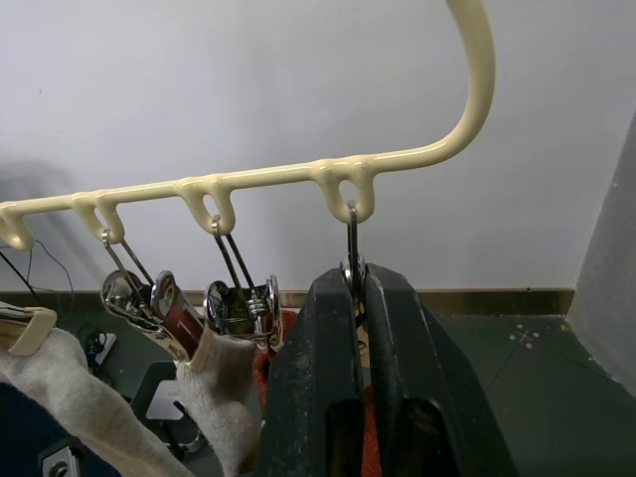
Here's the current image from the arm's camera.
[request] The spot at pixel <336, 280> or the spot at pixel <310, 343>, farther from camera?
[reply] The spot at pixel <336, 280> is the more distant one.
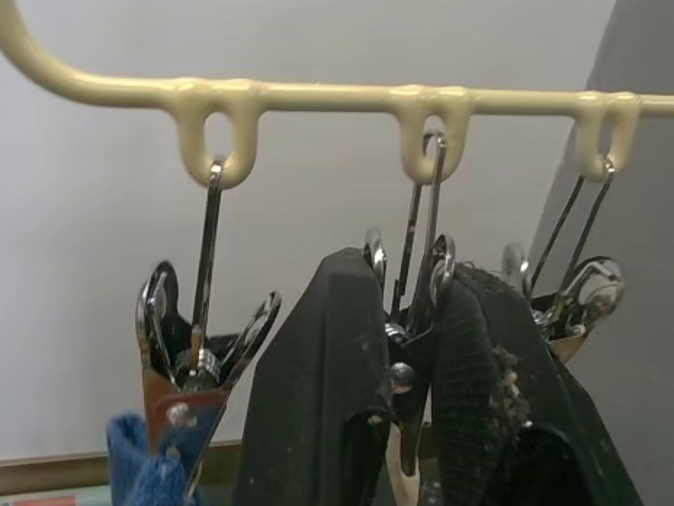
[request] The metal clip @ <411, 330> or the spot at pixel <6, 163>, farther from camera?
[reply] The spot at pixel <6, 163> is the more distant one.
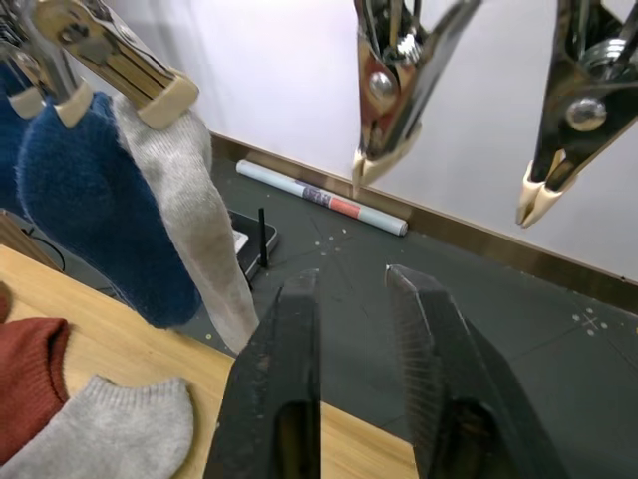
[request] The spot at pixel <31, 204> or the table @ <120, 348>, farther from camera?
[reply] The table @ <120, 348> is the more distant one.
